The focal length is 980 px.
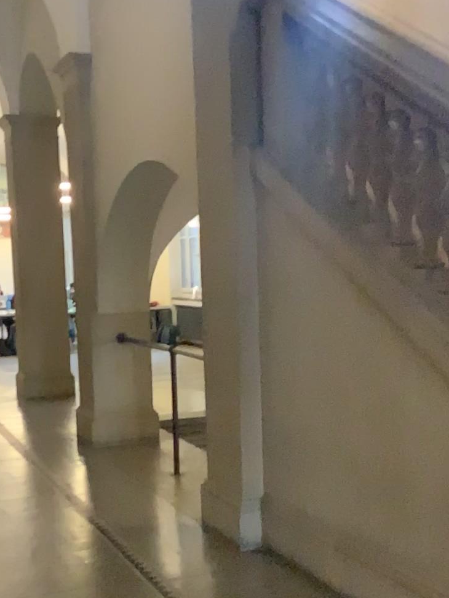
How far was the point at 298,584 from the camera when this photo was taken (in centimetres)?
468

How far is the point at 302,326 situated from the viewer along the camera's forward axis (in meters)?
4.75

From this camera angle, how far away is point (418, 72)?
383cm

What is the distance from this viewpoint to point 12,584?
15.4ft

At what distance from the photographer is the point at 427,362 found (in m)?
3.67

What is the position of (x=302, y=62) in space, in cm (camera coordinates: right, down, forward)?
(38, -113, 479)

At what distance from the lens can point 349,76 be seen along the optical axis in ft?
14.6

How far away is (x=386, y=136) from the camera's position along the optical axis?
4.17 metres

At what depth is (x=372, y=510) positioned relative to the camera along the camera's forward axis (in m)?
4.12

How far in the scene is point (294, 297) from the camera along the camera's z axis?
4835 mm
